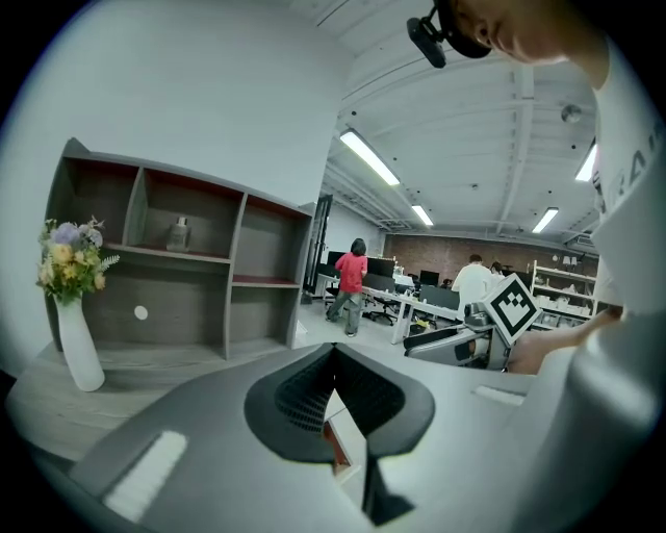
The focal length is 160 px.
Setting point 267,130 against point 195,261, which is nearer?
point 195,261

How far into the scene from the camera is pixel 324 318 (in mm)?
2841

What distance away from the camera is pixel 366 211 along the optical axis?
420.6cm

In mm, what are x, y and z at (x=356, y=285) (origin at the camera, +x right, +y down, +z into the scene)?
(367, 299, 2307)

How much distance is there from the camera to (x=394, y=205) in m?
3.639

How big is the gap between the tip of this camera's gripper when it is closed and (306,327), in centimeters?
239.7

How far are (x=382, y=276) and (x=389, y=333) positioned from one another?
1.074m

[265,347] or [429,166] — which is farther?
[429,166]

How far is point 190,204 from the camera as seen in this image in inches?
15.04

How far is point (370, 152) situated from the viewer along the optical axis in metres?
1.516

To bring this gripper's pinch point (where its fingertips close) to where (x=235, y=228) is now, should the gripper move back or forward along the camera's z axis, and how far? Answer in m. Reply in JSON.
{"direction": "forward", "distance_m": 0.291}

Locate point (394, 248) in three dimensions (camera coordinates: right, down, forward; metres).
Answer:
(2.121, -0.592, 5.030)

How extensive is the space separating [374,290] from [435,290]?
0.947 metres

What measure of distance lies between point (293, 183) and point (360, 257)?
1796mm

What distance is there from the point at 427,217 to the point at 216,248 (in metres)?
3.780

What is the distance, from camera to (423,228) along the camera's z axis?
4360 millimetres

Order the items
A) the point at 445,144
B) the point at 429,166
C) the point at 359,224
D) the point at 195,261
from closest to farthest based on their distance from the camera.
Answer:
the point at 195,261, the point at 445,144, the point at 429,166, the point at 359,224

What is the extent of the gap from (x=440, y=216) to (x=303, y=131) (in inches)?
168.02

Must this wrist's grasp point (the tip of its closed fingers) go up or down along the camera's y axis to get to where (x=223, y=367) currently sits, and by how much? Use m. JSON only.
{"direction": "down", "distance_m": 0.263}

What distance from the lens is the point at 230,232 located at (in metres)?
0.488

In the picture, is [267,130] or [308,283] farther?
[308,283]

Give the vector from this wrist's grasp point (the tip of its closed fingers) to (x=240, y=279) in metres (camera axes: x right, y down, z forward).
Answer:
(-0.303, -0.009, 0.356)

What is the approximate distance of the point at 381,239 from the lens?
522.1 cm

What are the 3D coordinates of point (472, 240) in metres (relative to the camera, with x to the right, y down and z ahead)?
(3.888, -0.686, 3.425)

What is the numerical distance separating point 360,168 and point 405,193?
3.682 feet

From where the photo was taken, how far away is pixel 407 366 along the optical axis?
69 mm

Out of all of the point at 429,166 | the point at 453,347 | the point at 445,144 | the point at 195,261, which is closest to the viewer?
the point at 453,347
